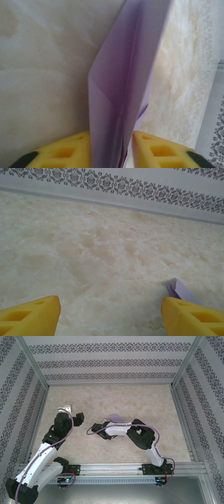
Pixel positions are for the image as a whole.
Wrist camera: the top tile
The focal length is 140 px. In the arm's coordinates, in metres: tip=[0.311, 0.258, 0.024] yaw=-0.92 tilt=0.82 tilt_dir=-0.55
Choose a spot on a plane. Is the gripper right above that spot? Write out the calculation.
Plane: pixel (122, 77)
Going straight down, the gripper lands at: (104, 132)
Error right in the picture ≈ 0.024 m
Error up in the picture ≈ 0.038 m
Picture right, in the arm's axes = (cos(yaw), sin(yaw)) = (cos(-0.92), sin(-0.92)) = (0.606, -0.796)
Picture up, in the arm's axes = (-sin(yaw), cos(yaw)) = (0.796, 0.606)
Move = error right × picture right + error up × picture up = 0.024 × (0.606, -0.796) + 0.038 × (0.796, 0.606) = (0.045, 0.004) m
New position = tip + move = (0.311, 0.258) + (0.045, 0.004) = (0.356, 0.262) m
Distance to move = √(0.045² + 0.004²) = 0.045 m
Lined up (within 0.02 m)? 0.045 ≥ 0.02, so no
